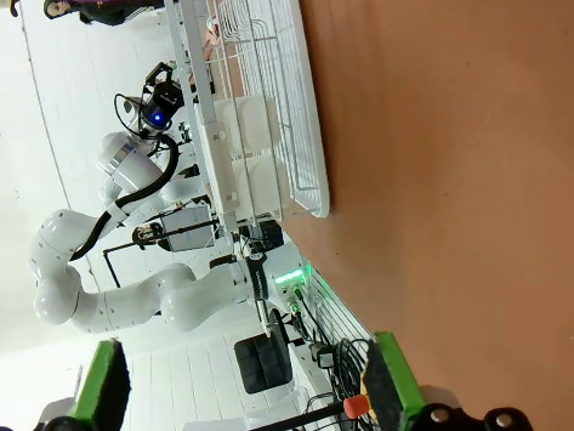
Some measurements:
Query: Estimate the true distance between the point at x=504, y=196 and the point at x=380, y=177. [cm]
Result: Roughly 18.1 cm.
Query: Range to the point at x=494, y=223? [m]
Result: The depth is 0.274 m.
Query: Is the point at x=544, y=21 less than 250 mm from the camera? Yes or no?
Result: yes
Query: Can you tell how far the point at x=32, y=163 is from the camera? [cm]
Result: Depth: 358.2 cm.
